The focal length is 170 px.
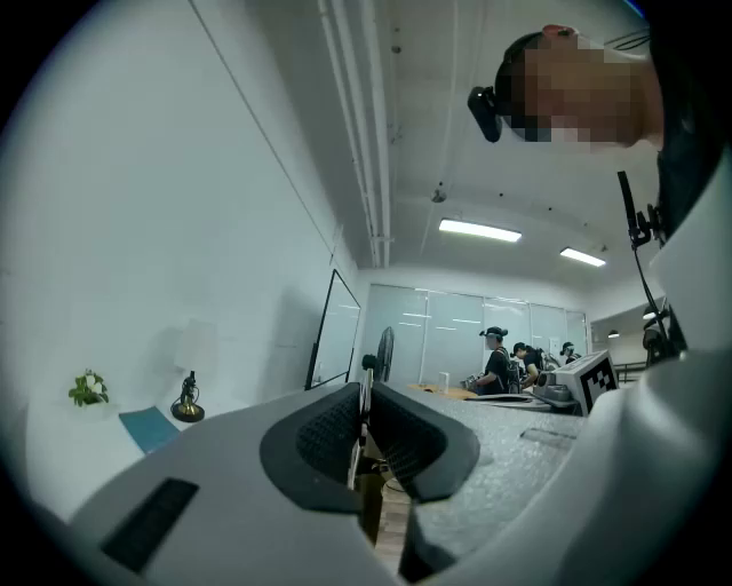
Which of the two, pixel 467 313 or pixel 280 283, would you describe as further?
pixel 467 313

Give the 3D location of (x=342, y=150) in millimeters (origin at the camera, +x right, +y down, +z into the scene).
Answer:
(-308, -1883, 1862)

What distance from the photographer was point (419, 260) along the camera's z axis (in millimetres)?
3432

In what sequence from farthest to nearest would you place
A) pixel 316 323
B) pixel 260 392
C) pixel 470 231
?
pixel 470 231 > pixel 316 323 > pixel 260 392

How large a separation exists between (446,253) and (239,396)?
3884 mm

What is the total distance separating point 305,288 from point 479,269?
3419 mm

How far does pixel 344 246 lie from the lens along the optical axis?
100.63 inches

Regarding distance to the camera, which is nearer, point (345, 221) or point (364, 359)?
point (364, 359)

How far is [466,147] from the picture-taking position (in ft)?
5.777

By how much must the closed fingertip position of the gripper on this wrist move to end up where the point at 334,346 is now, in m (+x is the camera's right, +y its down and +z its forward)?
(-0.301, 0.429, 1.439)

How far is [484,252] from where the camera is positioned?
10.938ft

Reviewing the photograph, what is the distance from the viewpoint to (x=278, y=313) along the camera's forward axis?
117.8 cm

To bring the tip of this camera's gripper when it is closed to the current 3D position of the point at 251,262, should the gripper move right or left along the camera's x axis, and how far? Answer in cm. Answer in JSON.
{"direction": "left", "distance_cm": 66.4}

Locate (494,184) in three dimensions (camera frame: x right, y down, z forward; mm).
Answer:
(2103, -1796, 2156)

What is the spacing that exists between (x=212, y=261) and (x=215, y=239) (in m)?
0.102

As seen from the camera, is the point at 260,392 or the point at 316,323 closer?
the point at 260,392

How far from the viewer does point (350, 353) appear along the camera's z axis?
7.391 ft

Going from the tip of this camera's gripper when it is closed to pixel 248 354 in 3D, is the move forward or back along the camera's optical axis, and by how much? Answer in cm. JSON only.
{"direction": "forward", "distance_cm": 78.9}

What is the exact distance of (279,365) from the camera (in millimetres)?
1213

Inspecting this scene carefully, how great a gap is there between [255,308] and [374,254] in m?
2.378

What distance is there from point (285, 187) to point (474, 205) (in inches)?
118.78

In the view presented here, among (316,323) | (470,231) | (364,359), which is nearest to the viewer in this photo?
(364,359)

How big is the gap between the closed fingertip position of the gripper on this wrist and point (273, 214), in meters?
1.221

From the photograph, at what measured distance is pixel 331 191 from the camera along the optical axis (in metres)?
1.810

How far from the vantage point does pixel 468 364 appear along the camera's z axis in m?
2.666

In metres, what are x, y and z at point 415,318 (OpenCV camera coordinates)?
(0.903, 0.446, 3.055)

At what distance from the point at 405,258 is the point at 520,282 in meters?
2.655
